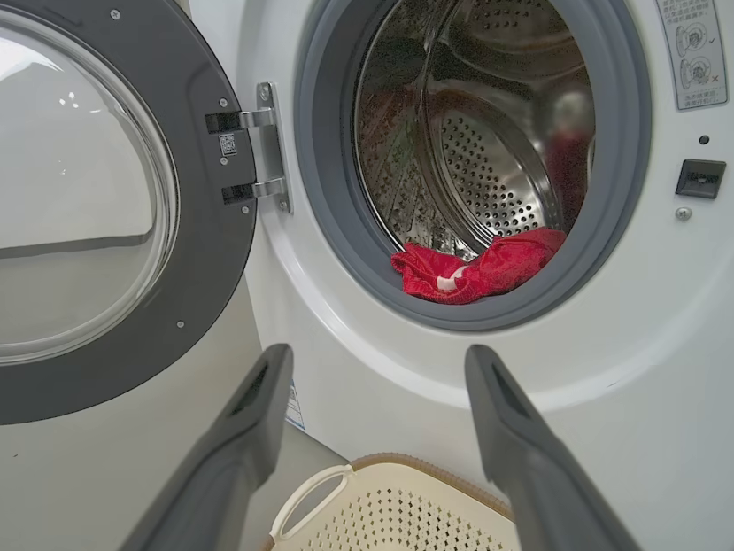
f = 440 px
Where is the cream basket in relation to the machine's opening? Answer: Below it, in front of the machine
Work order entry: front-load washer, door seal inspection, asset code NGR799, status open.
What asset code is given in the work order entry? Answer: The asset code is NGR799.
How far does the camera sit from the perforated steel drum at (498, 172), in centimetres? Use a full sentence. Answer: The estimated depth of the perforated steel drum at (498, 172) from the camera is 73.2 cm.
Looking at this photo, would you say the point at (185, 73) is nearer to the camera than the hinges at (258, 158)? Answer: yes
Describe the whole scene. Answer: A white front-loading washing machine stands with its round door swung open to the left, and a red piece of fabric lies at the opening of its metal drum. A cream basket with small holes sits below, and two grey gripper fingers reach in from the bottom of the view.
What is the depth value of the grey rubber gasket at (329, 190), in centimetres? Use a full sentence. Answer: The distance between the lens and the grey rubber gasket at (329, 190) is 50.0 cm.
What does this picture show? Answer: It shows a gripper in front of an open washing machine with red fabric inside and a basket below.
